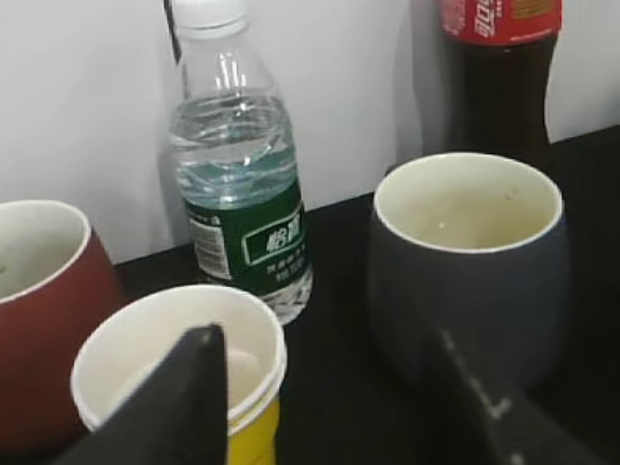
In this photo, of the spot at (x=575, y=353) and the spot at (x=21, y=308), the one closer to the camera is the spot at (x=21, y=308).
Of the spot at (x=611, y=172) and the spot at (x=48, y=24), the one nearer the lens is the spot at (x=48, y=24).
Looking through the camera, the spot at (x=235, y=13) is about 31.9 centimeters away.
